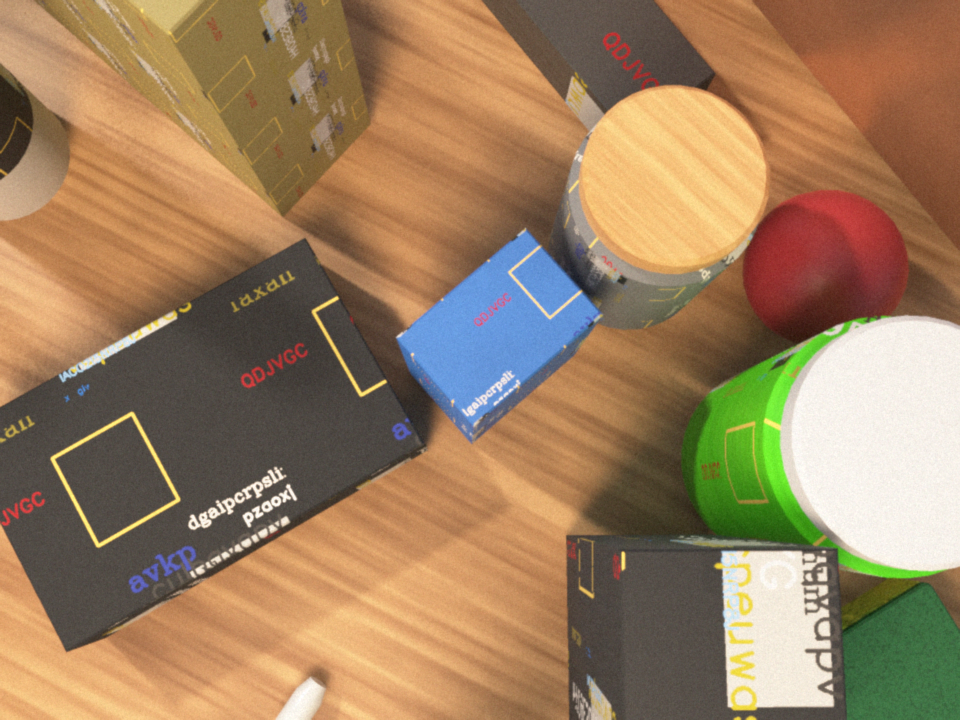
* **farther one between the box at [498, 335] and the jar at [840, 447]:** the box
* **point [858, 399] range from camera:** 30.2 cm
* **point [189, 544] distance from lens:** 39.5 cm
* **less depth (point [717, 587] vs point [724, 409]):** point [717, 587]
* **point [815, 396]-point [7, 278] closer to camera:** point [815, 396]
* **the ball at [824, 264] distance from the box at [498, 335]:** 13.8 cm
* **the ball at [824, 264] z-depth:** 39.5 cm
